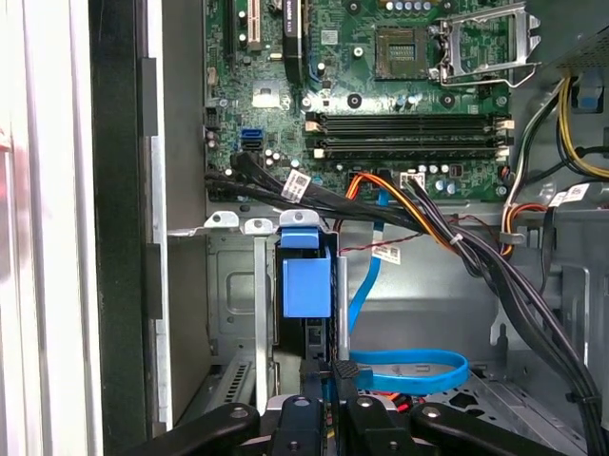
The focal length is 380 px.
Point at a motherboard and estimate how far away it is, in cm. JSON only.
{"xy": [322, 87], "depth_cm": 30.4}
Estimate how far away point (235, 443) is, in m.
0.102
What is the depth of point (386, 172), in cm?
27.3
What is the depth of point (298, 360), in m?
0.174
